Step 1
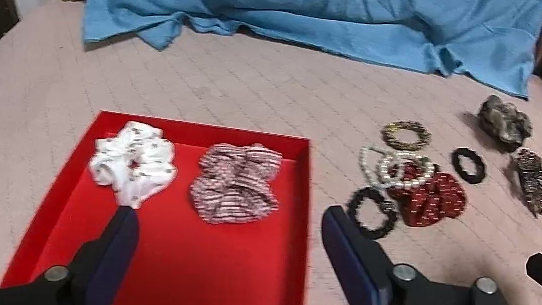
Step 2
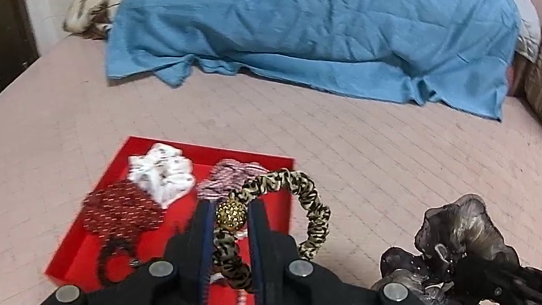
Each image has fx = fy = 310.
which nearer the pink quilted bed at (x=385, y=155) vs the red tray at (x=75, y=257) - the red tray
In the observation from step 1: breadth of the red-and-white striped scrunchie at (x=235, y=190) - 70mm
